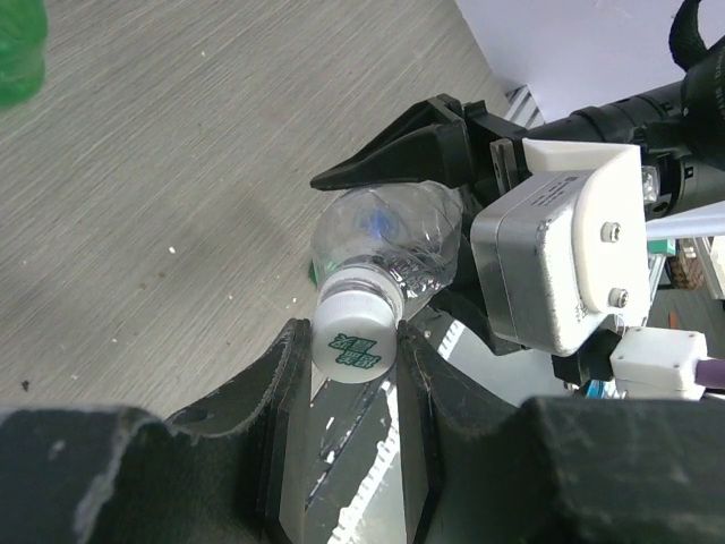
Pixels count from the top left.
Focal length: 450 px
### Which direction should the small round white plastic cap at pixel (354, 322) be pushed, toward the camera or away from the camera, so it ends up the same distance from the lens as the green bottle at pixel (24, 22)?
away from the camera

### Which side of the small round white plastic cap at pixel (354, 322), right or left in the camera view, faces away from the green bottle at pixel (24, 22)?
right

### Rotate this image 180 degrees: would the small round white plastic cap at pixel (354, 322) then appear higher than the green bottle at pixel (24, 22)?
yes

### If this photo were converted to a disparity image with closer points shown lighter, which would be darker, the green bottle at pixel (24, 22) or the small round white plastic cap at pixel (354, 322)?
the green bottle

